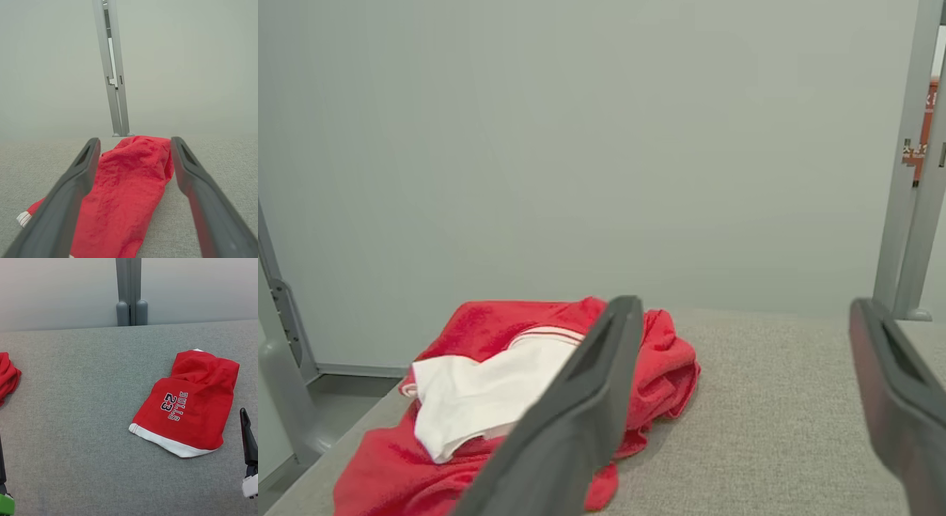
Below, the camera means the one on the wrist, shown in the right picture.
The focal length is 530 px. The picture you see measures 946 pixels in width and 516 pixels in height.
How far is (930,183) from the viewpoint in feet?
2.164

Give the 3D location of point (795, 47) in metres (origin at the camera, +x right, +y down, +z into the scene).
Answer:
(0.247, -0.276, 0.652)

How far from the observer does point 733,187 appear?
2.413ft

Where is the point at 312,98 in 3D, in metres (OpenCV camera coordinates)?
(-0.399, -0.224, 0.849)

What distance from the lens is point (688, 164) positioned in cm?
74.2

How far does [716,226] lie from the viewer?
76.2cm

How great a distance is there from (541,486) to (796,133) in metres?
0.704

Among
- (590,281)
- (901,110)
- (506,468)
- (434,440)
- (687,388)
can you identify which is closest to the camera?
(506,468)

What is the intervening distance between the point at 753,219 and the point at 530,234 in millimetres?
339

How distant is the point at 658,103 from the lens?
72.5 cm

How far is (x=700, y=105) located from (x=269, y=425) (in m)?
0.697

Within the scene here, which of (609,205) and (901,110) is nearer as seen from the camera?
(901,110)

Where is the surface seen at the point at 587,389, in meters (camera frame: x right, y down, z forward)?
(-0.002, 0.020, 0.082)

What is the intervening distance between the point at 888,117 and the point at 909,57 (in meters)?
0.078

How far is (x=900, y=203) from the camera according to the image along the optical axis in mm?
679

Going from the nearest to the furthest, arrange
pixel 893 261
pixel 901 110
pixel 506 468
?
pixel 506 468 < pixel 901 110 < pixel 893 261

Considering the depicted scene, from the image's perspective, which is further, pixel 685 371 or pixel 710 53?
pixel 710 53

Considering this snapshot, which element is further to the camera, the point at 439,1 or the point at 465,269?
the point at 465,269

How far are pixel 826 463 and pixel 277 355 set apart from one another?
0.711 metres

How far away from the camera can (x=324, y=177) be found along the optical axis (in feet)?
2.926

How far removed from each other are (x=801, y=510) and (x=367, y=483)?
0.230m

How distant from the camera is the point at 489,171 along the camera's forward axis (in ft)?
2.695

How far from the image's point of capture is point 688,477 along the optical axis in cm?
29.5
